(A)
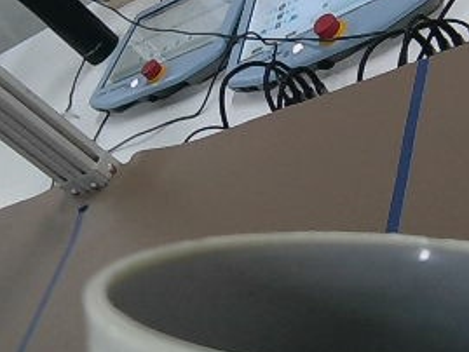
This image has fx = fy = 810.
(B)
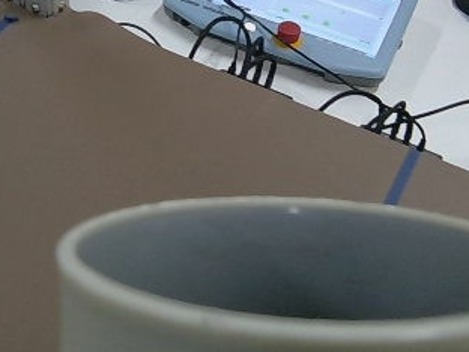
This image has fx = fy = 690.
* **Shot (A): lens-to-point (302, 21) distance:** 95.1cm
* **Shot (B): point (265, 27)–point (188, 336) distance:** 77.7cm
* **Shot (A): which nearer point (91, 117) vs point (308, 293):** point (308, 293)
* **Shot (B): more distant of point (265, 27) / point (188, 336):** point (265, 27)
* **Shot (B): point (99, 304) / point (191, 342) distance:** 1.6cm
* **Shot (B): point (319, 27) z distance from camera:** 86.2cm
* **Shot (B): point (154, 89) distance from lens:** 62.7cm
